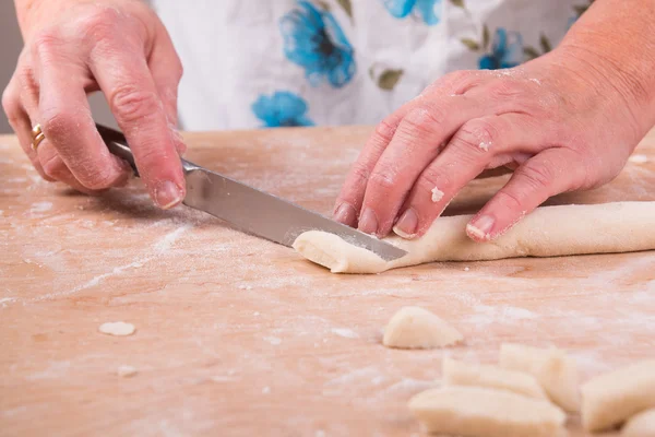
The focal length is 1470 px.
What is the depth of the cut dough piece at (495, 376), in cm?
52.7
